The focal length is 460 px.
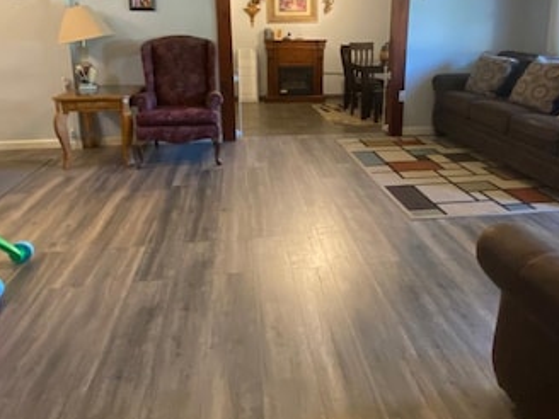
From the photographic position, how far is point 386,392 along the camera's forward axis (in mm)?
1561

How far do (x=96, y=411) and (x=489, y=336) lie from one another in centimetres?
137

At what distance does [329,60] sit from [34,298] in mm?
5892

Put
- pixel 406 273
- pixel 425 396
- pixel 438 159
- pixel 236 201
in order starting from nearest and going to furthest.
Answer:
1. pixel 425 396
2. pixel 406 273
3. pixel 236 201
4. pixel 438 159

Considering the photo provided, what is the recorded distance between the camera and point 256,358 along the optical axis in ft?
5.67

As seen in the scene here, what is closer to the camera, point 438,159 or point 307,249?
point 307,249

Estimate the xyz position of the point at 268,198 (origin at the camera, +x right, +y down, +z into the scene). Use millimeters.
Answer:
(-68, -98, 3135)

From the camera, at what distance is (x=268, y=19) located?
6677mm

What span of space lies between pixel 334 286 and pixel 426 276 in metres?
0.44

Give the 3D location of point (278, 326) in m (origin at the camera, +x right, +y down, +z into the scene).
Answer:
(0.00, 0.43, 1.88)

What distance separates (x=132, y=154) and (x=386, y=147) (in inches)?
92.3

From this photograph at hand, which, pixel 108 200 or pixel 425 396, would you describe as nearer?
pixel 425 396

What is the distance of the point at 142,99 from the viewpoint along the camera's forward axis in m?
3.79

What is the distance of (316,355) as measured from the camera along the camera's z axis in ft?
5.69

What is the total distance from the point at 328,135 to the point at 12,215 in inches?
117

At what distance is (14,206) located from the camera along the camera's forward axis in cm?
309

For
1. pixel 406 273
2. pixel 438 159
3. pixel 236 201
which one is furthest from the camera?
pixel 438 159

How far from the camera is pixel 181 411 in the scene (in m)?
1.53

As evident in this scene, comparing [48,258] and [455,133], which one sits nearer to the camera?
[48,258]

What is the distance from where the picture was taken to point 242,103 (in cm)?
678

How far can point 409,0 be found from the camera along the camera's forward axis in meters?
4.26

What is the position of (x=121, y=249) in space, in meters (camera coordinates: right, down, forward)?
(-0.82, 0.19, 2.52)

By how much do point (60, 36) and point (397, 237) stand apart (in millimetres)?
3251
